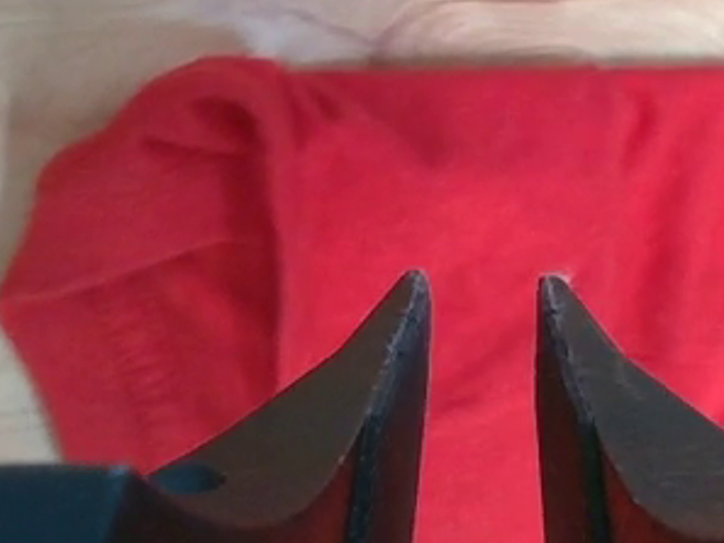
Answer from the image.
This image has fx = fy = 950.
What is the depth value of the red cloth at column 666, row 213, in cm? Seen from the camera, the red cloth at column 666, row 213 lies at a depth of 25.9 cm.
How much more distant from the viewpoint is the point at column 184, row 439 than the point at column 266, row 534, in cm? From the viewpoint, the point at column 184, row 439 is farther than the point at column 266, row 534 by approximately 17.3 cm.
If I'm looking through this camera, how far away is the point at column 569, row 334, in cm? In this image, the depth of the point at column 569, row 334 is roughly 11.6 cm.
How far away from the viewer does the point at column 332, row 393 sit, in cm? The point at column 332, row 393 has a depth from the camera of 10.0 cm.
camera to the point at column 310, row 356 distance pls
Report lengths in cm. The z-distance from the camera to the point at column 310, row 356 is 21.5 cm.
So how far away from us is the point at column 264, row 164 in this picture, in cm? Measured from the camera, the point at column 264, row 164 is 18.9 cm away.
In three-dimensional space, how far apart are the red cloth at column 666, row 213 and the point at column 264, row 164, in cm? The actual distance between the red cloth at column 666, row 213 and the point at column 264, row 164 is close to 12.6 cm.
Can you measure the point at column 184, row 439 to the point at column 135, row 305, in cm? Straight-line distance, the point at column 184, row 439 to the point at column 135, row 305: 3.6 cm.
